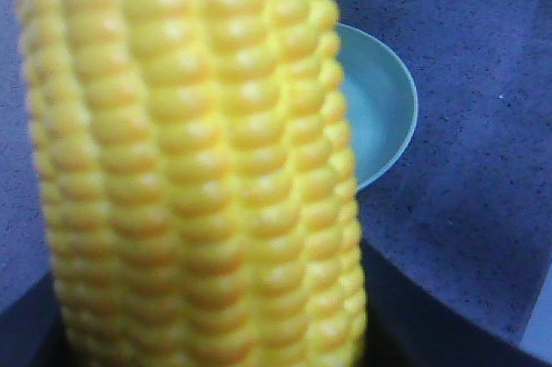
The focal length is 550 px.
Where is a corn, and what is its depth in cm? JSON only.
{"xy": [178, 13], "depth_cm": 7.0}
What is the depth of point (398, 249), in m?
0.343
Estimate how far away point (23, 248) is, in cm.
39.3
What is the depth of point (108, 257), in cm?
7.6
